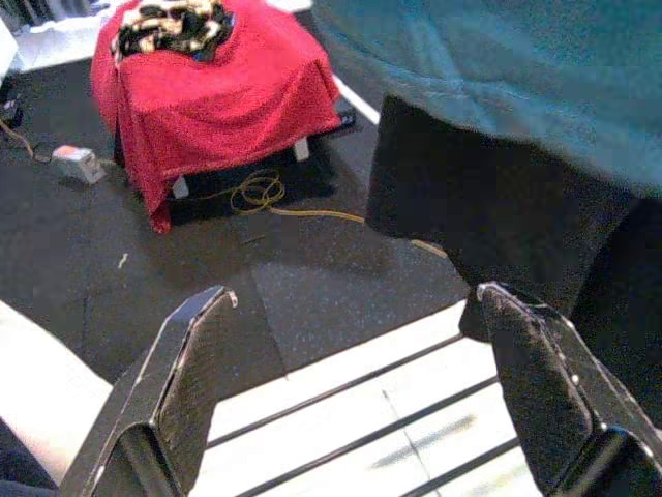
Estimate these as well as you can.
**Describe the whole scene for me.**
Two dark gripper fingers reach in from the bottom of the view, over a white slatted surface. Beyond it is a dark speckled floor with a yellow cable on it and a piece of furniture covered by a red cloth, with a patterned fabric bundled on top. Teal and black fabric fills much of the right side.

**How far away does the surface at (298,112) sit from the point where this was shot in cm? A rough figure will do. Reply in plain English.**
The range from the camera to the surface at (298,112) is 115 centimeters.

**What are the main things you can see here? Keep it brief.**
Cloth-covered furniture, a yellow cable, dark flooring, white slats, gripper fingers

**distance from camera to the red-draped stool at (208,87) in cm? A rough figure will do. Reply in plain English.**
The camera depth at the red-draped stool at (208,87) is 108 centimeters.

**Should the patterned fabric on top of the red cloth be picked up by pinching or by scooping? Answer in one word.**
Pinching

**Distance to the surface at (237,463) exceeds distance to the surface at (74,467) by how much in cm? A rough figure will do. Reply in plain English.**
Relative to the camera, the surface at (237,463) is deeper than the surface at (74,467) by 77 centimeters.

